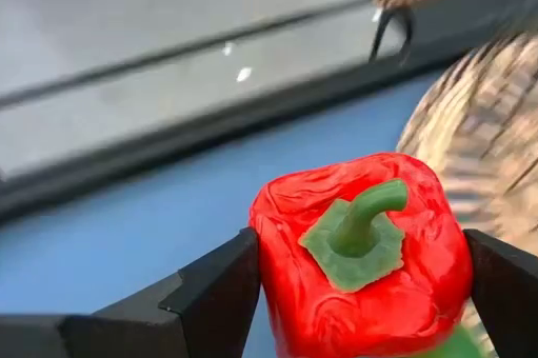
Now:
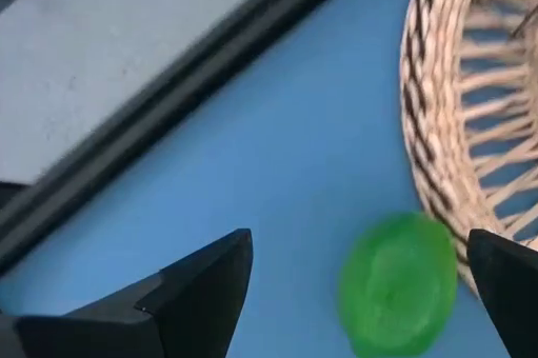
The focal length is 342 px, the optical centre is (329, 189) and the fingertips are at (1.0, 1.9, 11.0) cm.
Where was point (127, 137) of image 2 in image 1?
[142, 152]
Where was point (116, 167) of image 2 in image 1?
[121, 173]
